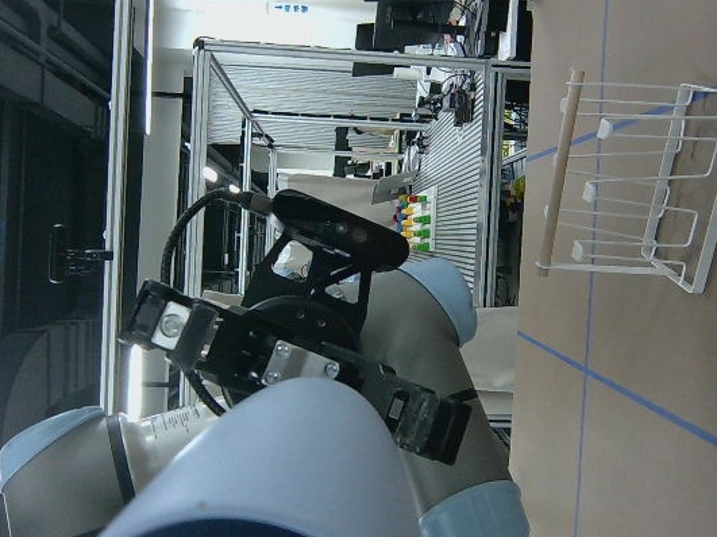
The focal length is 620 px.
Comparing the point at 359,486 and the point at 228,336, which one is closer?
the point at 359,486

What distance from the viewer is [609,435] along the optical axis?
3.152ft

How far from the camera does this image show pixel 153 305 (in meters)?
0.25

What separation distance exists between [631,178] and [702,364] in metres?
0.30

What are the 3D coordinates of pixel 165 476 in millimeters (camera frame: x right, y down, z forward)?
(-39, 42, 128)

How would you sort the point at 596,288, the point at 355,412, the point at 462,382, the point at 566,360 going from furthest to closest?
the point at 566,360 > the point at 596,288 > the point at 462,382 > the point at 355,412

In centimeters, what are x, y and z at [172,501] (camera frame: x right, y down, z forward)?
(-3.3, 4.2, 11.4)

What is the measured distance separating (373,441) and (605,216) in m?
0.94

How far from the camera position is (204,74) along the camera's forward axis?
2.03 m

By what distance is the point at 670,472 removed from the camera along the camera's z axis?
0.79 metres

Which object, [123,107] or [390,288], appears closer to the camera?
[390,288]

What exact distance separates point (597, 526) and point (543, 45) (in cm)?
95.4

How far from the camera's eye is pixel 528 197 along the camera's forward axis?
1.40 m

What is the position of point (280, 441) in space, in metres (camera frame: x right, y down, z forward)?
(-0.017, 0.038, 0.136)

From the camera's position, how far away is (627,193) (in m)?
0.92

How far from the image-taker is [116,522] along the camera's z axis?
117mm

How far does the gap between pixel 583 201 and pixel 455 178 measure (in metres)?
1.34

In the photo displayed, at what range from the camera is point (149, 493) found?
0.403 feet

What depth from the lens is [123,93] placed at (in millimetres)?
1344

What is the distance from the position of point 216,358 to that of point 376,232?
0.14m

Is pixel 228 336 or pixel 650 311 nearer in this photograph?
pixel 228 336

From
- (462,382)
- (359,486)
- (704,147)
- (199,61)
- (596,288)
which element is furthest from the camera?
(199,61)

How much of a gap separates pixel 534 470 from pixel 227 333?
3.937ft
